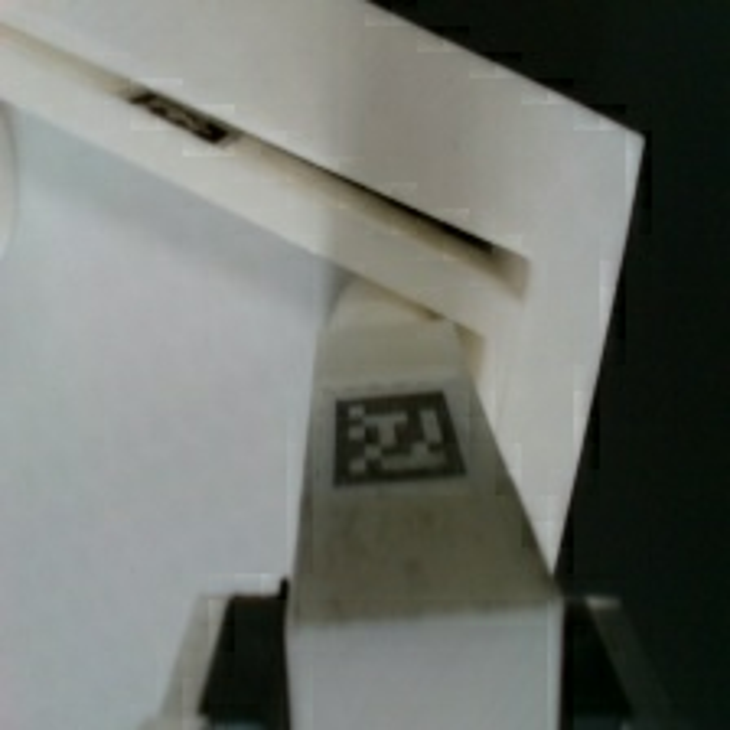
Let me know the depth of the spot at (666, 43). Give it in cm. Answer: ~13 cm
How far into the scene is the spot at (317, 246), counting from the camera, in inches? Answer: ~4 in
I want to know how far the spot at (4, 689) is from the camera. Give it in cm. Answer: ~16 cm
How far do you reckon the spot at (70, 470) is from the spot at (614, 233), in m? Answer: ~0.15 m
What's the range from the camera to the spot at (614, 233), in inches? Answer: ~4 in
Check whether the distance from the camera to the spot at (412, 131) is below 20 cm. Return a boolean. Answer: True
